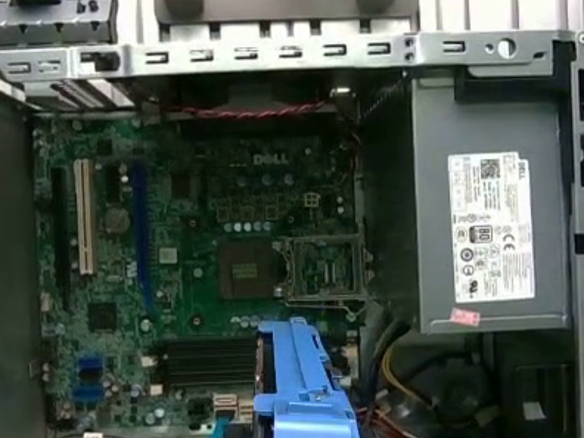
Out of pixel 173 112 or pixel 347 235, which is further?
pixel 347 235

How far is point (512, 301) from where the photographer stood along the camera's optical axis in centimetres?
31.1

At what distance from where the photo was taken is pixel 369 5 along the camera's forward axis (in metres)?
0.455

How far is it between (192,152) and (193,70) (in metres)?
0.161

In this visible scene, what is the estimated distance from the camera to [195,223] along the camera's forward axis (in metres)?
0.442

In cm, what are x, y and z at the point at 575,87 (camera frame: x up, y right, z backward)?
(6.7, 14.5, -30.3)

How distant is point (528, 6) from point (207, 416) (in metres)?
0.413

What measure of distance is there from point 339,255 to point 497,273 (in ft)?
0.506

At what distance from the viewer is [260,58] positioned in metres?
0.288

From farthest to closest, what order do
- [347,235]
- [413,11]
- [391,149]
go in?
[413,11]
[347,235]
[391,149]

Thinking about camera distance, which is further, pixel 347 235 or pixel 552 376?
pixel 347 235

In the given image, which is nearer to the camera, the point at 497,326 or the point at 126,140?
the point at 497,326

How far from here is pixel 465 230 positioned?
31.0 centimetres

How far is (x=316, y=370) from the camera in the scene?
0.608 feet

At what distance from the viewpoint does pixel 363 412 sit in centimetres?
42.2

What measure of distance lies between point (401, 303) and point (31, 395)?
0.279 metres

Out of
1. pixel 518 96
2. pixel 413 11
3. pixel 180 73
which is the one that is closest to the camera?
pixel 180 73

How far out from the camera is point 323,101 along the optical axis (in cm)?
30.5

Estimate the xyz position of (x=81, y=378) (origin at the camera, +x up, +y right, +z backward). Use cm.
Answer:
(-12.0, -15.9, -43.1)

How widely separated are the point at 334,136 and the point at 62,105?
199 mm

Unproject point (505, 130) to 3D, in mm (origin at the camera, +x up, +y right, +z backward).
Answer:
(46, 111, -311)

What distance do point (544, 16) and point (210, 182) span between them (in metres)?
0.300

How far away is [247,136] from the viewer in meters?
0.443
